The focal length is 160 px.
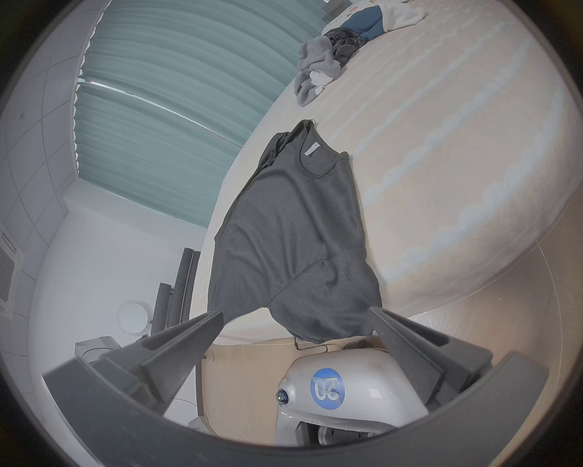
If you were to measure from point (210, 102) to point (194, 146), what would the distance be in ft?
1.771

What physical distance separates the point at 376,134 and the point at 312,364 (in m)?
0.459

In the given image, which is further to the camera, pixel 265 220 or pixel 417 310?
pixel 265 220

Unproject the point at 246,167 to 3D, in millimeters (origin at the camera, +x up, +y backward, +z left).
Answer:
(334, -742, 227)

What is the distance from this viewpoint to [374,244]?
0.450ft

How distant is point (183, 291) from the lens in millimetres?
1893

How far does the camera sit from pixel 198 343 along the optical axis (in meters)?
0.061

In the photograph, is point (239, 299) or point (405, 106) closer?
point (405, 106)

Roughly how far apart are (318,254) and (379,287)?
2.96 inches

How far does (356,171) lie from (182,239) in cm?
282.1

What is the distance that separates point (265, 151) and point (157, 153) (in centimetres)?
198.5

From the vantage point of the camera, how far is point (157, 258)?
6.279 ft

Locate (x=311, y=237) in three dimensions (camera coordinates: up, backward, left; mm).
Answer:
(-4, -194, -26)

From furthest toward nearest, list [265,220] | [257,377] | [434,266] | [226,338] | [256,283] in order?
[257,377] > [226,338] > [265,220] > [256,283] > [434,266]

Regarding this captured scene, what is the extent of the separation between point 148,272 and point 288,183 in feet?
8.520

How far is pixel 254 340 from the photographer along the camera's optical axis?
371 millimetres

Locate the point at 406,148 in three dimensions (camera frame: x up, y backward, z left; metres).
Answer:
(0.089, -0.128, -0.120)

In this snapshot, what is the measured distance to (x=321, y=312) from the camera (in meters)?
0.169

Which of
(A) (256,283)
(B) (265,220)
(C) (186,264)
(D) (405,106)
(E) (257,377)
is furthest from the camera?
(C) (186,264)

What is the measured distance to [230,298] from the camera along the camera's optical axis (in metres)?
0.344

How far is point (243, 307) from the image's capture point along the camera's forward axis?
0.286m

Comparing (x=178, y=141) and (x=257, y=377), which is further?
(x=178, y=141)

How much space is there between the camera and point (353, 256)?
147mm
